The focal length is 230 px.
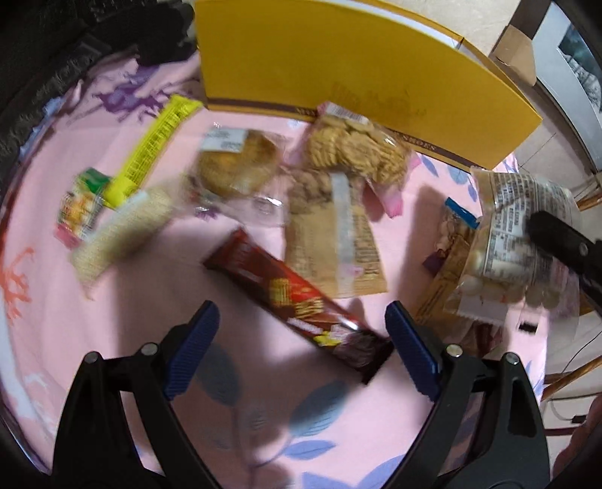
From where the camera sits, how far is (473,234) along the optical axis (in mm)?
154

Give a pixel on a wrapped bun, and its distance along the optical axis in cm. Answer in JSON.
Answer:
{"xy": [237, 166], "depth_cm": 14.1}

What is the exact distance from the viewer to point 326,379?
0.122 m

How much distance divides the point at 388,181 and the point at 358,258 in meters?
0.054

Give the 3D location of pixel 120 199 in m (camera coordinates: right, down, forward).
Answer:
(-0.132, -0.030, 0.131)

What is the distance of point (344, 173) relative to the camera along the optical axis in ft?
0.473

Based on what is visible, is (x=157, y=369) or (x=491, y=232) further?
(x=491, y=232)

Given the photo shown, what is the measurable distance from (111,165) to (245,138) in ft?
0.456

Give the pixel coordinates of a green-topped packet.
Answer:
(81,203)

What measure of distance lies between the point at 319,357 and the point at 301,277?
51 millimetres

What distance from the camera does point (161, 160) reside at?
0.164 m

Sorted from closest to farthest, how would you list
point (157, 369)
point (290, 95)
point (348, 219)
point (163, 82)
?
point (157, 369) < point (348, 219) < point (290, 95) < point (163, 82)

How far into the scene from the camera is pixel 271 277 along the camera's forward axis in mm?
124

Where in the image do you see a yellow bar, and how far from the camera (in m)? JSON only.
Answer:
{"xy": [154, 147], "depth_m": 0.153}

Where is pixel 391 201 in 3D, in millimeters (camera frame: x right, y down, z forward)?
(60, -25, 142)

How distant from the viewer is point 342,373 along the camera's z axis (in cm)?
12.4

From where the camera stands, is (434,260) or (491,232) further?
(434,260)

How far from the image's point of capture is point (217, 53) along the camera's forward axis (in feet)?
0.437

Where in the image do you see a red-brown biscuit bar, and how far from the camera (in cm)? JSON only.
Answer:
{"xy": [297, 301], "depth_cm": 12.1}

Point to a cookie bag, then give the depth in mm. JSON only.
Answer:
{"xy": [354, 147], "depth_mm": 141}

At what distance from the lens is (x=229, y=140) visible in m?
0.144

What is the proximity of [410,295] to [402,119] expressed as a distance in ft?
0.495

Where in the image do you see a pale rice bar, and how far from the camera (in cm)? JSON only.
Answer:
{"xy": [124, 233], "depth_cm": 11.8}
